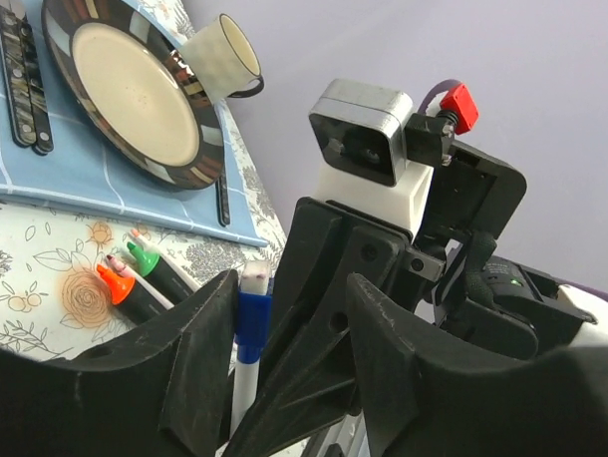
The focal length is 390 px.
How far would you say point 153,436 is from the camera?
0.064 m

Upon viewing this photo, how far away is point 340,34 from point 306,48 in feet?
0.187

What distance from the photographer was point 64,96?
12.42 inches

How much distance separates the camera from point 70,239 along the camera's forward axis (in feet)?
0.901

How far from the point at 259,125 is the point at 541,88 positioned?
416 millimetres

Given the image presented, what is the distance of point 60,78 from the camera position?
0.319m

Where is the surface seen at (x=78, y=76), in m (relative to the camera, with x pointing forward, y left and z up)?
(0.323, 0.190, 0.128)

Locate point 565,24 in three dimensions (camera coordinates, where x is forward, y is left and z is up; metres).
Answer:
(0.511, -0.338, 0.263)

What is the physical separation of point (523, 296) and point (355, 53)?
0.490m

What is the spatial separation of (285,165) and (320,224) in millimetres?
483

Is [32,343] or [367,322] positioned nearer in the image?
[367,322]

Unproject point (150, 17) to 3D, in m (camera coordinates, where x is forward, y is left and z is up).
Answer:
(0.486, 0.193, 0.265)

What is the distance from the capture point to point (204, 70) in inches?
19.63

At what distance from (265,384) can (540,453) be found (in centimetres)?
13.8

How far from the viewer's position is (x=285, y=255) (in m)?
0.189

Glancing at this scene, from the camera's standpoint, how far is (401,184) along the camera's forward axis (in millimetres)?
185

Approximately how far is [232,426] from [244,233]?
34.1cm

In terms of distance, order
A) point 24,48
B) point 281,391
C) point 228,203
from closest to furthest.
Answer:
point 281,391, point 24,48, point 228,203

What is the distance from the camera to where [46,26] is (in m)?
0.299

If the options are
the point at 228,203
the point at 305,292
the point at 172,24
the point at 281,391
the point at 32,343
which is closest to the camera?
the point at 281,391

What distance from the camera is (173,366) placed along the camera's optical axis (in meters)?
0.072

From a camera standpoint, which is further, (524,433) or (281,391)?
(281,391)

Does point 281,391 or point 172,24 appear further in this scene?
point 172,24
